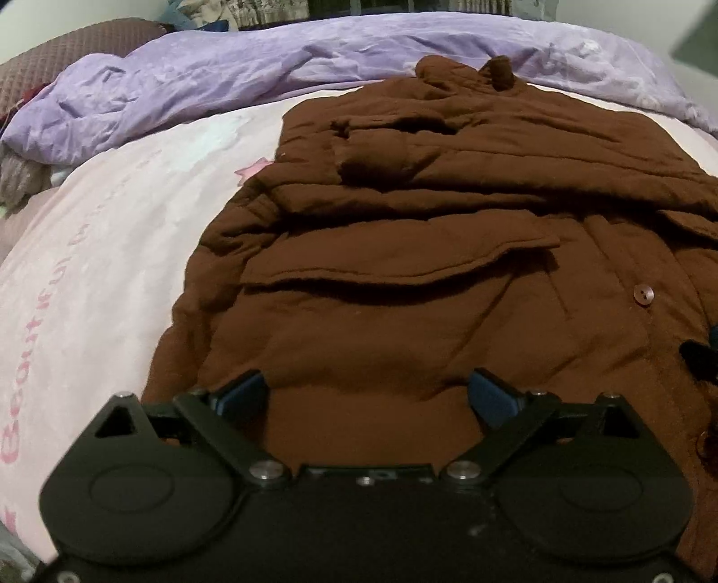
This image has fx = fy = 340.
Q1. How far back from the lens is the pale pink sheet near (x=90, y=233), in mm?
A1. 269

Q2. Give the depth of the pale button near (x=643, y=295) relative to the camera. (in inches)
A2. 5.8

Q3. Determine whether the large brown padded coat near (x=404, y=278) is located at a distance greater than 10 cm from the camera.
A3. yes

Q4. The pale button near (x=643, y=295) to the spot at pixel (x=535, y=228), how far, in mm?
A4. 80

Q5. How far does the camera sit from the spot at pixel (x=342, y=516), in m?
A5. 0.047

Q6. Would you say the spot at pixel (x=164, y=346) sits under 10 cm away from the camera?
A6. no

